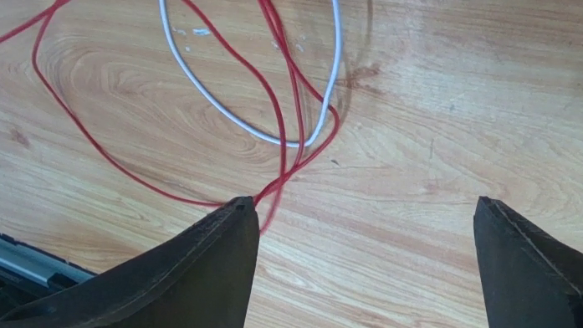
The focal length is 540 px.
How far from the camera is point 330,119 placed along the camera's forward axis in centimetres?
22.2

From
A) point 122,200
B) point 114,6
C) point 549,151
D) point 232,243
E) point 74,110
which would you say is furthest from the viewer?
point 122,200

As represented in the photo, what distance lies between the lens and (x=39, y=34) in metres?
0.299

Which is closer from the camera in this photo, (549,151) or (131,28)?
(549,151)

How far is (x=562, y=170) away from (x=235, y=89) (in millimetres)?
140

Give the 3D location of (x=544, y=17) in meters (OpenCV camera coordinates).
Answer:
(0.077, -0.045, 0.154)

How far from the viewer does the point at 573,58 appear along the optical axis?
0.155 meters

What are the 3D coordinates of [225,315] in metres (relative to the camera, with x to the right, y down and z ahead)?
(-0.014, 0.032, 0.120)

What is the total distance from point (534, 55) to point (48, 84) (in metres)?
0.265

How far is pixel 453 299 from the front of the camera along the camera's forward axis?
24.1 centimetres

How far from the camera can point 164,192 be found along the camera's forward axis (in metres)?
0.319

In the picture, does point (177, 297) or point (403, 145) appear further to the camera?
point (403, 145)

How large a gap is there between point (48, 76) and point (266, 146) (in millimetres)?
144

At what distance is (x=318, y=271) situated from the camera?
28.3 centimetres

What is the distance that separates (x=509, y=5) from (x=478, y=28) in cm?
1.3

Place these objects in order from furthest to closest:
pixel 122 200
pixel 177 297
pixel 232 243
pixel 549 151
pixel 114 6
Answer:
pixel 122 200
pixel 114 6
pixel 549 151
pixel 232 243
pixel 177 297

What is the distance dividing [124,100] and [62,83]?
45mm

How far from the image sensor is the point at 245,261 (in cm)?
13.9

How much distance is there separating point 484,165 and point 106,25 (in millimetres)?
186

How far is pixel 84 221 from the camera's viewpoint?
39.2 centimetres

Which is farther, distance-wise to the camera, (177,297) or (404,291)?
(404,291)

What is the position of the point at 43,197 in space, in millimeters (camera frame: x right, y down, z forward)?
(-172, 23, 406)

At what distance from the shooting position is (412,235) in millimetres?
233
